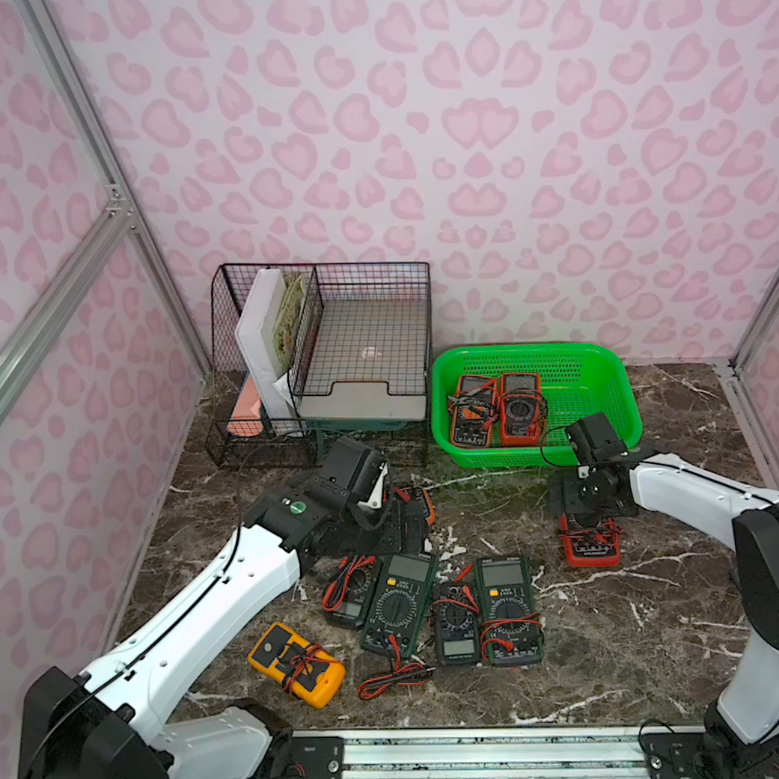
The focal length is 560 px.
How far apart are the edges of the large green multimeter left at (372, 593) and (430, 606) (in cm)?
9.4
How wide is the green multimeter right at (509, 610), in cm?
9.1
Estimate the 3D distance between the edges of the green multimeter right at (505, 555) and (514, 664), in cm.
16.7
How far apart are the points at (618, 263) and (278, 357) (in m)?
0.67
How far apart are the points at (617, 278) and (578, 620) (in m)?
0.65
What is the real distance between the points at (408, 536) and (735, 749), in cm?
45.2
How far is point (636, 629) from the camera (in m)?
0.87
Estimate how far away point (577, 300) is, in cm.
114.8
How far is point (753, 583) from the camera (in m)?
0.51
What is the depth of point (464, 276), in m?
1.11
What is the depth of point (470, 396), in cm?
110.8
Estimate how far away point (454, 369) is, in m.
1.12
